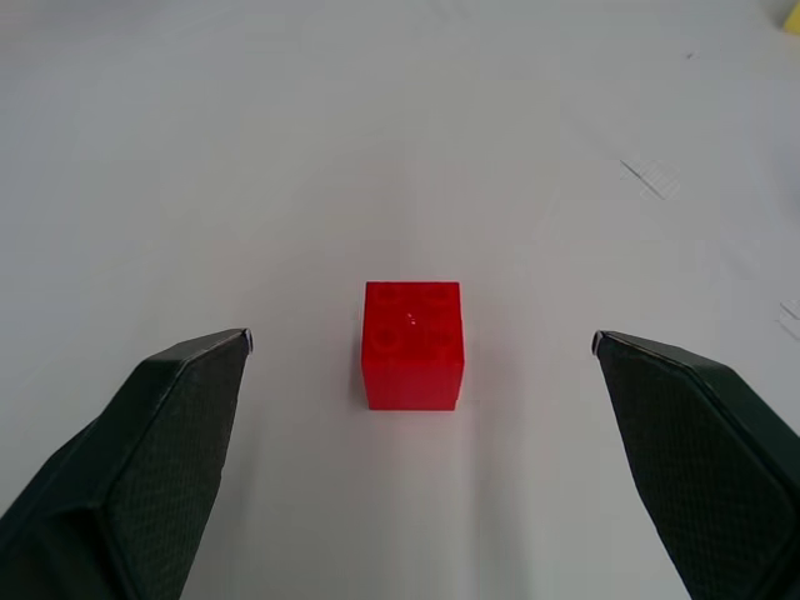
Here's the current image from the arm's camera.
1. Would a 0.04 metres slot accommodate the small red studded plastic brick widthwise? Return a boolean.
True
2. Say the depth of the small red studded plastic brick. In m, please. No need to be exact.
0.14 metres
